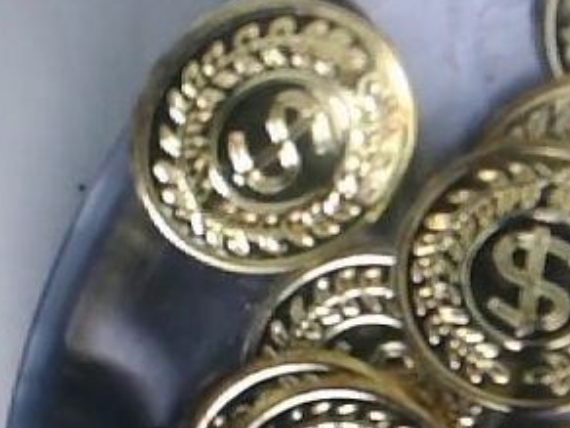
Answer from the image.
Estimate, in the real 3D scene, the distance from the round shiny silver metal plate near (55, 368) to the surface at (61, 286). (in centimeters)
1.0 centimeters
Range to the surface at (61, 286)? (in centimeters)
11.9 centimeters
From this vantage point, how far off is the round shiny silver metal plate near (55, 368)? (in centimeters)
12.1 centimeters
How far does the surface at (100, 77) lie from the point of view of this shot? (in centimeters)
12.8 centimeters
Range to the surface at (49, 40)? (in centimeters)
12.9 centimeters
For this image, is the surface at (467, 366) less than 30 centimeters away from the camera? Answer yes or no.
yes
